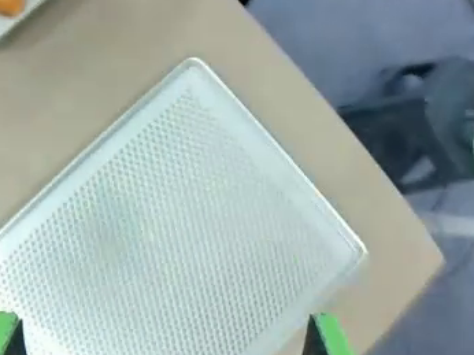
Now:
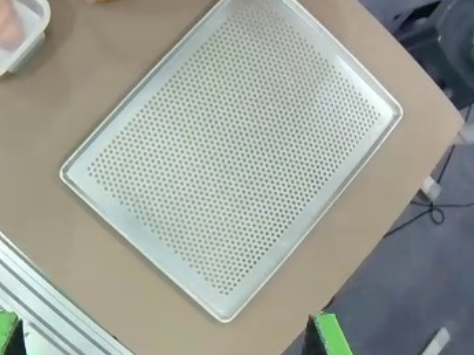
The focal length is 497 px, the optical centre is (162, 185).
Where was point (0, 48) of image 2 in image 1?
out of view
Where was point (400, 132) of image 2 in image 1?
[361, 275]
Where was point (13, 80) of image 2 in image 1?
out of view
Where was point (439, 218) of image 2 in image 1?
hidden
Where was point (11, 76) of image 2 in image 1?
out of view
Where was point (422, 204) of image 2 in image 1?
hidden
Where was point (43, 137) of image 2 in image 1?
out of view
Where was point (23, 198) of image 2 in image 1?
out of view
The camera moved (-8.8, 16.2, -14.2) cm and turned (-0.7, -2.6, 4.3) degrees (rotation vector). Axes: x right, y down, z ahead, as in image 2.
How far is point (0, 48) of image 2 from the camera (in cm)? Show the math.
Same point in image 1: out of view, so can't triangulate
Depth by eye ≈ 64.5 cm
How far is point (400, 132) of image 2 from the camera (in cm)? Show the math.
Same point in image 1: (361, 275)
Lens distortion: too large to triangulate
Depth by eye ≈ 67.9 cm
